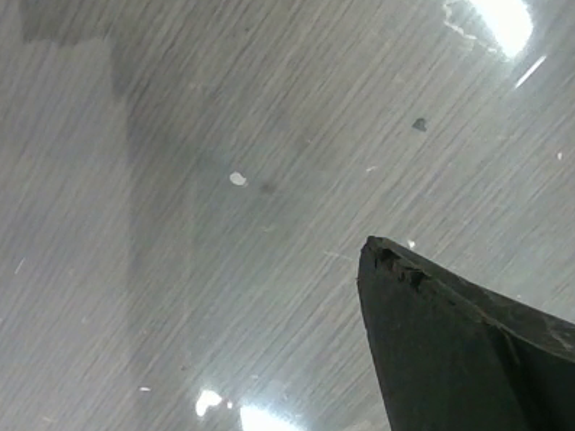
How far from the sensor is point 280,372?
0.704 feet

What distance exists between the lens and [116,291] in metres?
0.175

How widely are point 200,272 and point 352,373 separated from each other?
0.076 metres

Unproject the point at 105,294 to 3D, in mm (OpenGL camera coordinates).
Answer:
(-52, -23, -174)

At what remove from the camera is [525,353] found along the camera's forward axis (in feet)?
0.283

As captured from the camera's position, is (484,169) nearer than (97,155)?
No

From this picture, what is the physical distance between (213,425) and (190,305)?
58 mm

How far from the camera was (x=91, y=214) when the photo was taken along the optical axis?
0.158m

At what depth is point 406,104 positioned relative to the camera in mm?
169

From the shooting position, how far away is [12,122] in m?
0.137

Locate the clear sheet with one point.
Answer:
[180,109]

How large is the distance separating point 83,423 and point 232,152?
10.7cm

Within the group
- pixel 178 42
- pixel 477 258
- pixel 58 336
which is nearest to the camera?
pixel 178 42

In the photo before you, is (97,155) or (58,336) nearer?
(97,155)

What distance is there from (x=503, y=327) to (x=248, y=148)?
0.276ft

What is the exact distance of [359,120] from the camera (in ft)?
0.549

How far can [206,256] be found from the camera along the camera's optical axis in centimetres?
17.8

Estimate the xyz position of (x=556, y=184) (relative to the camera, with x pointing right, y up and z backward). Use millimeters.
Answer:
(80, 10, -203)
